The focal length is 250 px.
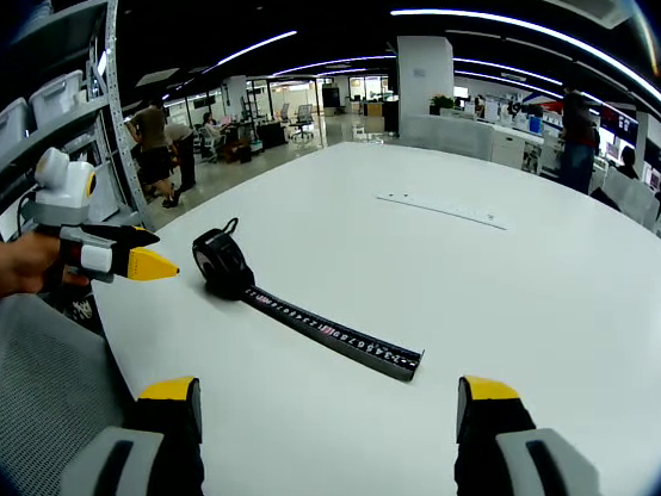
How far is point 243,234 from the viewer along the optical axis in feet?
1.54

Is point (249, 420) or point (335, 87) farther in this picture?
point (335, 87)

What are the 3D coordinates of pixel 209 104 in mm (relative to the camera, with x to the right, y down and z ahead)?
(-2937, -3562, 4934)

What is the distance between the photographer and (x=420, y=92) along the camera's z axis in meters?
4.27

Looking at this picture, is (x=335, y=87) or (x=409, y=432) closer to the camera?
(x=409, y=432)

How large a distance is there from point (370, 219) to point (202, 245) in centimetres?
30.1

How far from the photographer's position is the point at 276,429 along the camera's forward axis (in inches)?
6.91

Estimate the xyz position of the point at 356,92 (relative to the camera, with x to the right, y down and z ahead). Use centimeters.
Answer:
(62.7, -388.5, 540.0)

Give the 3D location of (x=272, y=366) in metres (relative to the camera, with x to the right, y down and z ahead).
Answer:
(-0.060, 0.121, 0.234)

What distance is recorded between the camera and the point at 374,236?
421mm

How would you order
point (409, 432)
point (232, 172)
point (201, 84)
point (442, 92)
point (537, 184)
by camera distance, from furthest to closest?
point (201, 84) > point (442, 92) > point (232, 172) > point (537, 184) > point (409, 432)

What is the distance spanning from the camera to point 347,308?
29.5 centimetres

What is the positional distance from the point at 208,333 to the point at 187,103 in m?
6.62

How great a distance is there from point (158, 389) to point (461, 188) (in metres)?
0.69

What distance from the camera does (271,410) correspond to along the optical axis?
0.629 feet

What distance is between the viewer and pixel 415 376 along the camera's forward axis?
0.21 m

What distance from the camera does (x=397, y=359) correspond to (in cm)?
21.6

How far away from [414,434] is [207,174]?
4.61 meters

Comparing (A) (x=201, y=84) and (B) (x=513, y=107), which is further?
(A) (x=201, y=84)

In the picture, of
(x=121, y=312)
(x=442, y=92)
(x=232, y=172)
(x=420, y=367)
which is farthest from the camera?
(x=442, y=92)

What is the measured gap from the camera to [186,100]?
4620 mm

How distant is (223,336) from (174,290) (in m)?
0.15

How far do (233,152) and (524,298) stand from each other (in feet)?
15.86
